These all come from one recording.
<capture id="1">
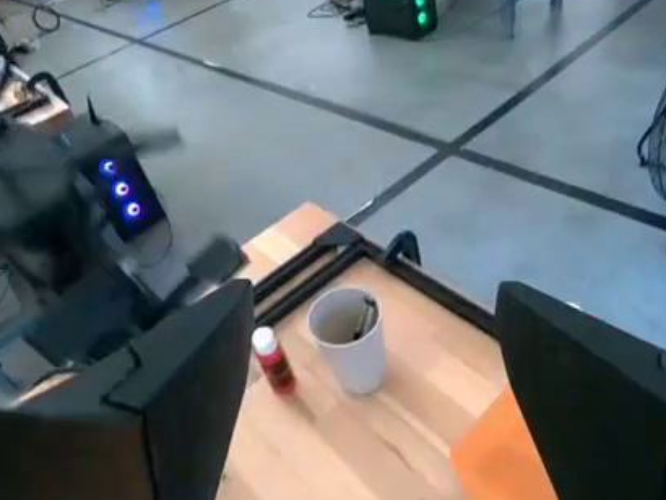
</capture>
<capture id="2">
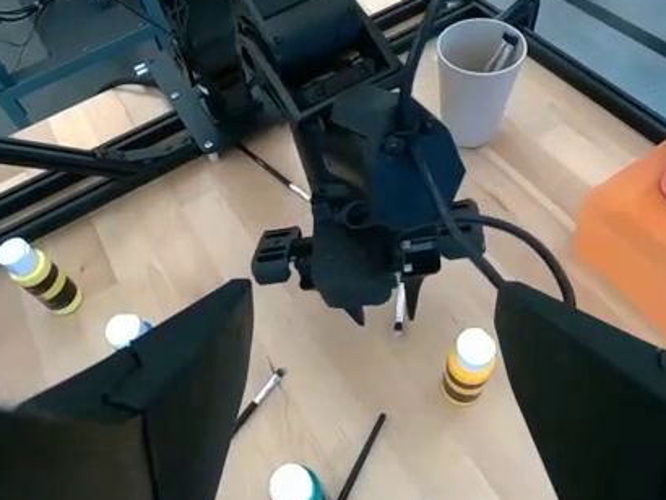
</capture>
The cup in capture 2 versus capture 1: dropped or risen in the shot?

risen

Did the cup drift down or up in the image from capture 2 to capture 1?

down

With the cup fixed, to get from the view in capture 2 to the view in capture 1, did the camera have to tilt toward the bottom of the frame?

no

